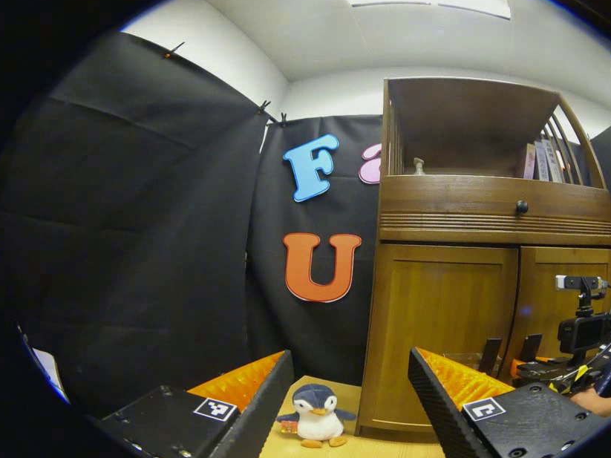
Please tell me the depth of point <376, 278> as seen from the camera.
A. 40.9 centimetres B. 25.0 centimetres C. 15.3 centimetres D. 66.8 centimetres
A

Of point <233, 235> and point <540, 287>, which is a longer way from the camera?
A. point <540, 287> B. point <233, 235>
B

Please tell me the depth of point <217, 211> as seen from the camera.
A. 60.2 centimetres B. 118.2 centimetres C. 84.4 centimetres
C

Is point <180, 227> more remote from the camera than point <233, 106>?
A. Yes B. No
B

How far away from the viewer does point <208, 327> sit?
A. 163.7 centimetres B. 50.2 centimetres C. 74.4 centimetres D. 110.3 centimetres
C

